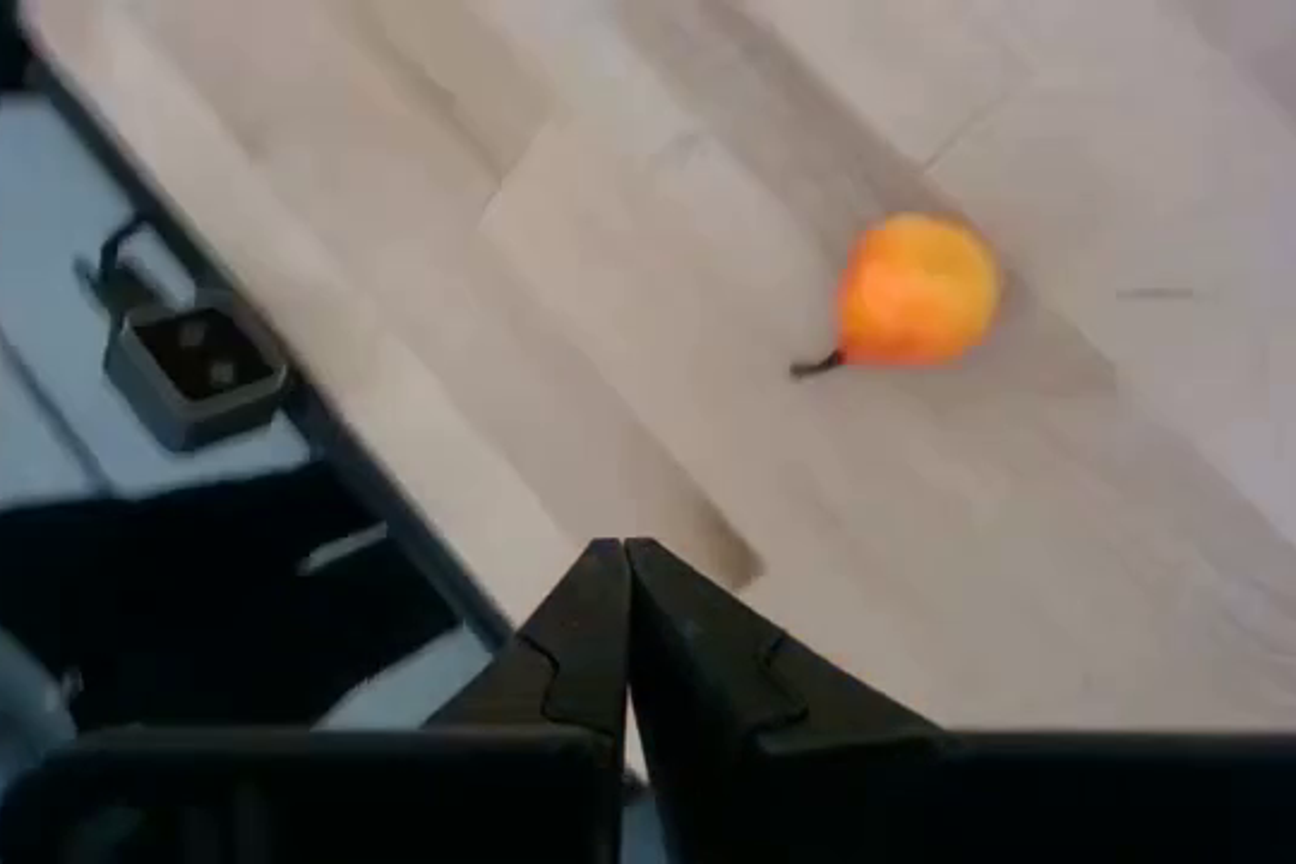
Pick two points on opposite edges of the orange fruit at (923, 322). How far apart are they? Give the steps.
Physical span ≈ 2.8 cm
Edges: (842, 281), (971, 347)
Span in the image = √((971 − 842)² + (347 − 281)²) = 145 px
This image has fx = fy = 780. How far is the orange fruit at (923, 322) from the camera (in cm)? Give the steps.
Distance = focal length × physical span ÷ span in the image = 780 × 2.8 ÷ 145 = 15.1 cm
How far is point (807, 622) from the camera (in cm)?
21.8
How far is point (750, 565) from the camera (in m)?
0.22
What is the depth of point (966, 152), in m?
0.17
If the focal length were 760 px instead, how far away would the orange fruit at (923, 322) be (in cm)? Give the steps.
Distance = focal length × physical span ÷ span in the image = 760 × 2.8 ÷ 145 = 14.7 cm
